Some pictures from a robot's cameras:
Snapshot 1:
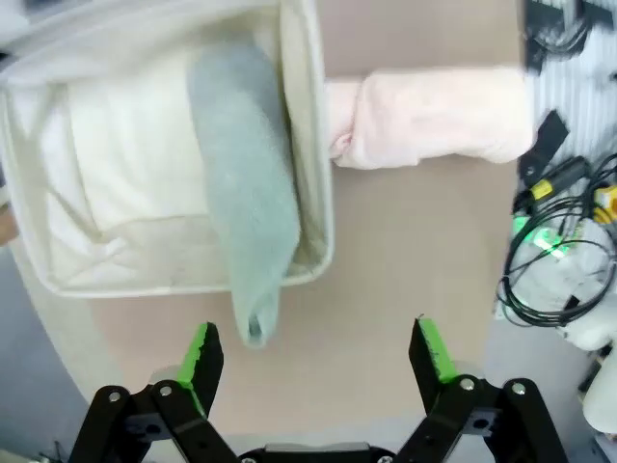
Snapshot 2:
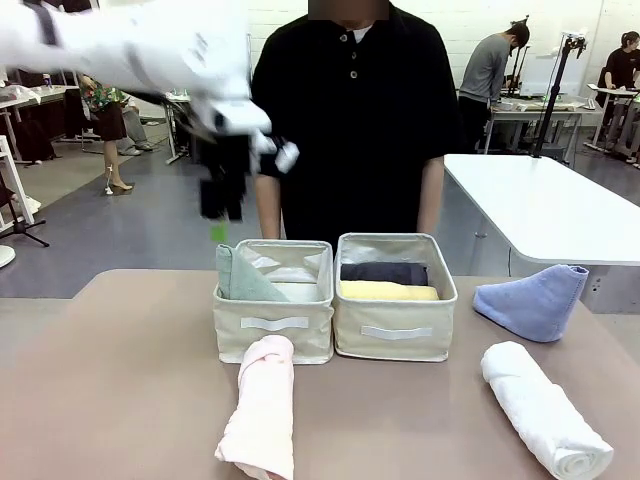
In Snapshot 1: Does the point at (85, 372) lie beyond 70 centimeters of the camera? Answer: yes
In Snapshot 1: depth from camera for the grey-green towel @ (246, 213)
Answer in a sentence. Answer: I'd say 22.1 centimeters.
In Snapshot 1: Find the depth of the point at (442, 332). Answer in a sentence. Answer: The point at (442, 332) sits about 49.0 centimeters away.
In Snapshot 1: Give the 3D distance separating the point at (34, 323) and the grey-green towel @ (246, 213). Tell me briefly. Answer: Estimated: 196.3 centimeters.
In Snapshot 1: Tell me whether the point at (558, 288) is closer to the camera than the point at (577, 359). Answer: yes
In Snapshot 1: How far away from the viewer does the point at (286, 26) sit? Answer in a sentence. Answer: It's roughly 21.0 centimeters from the lens.
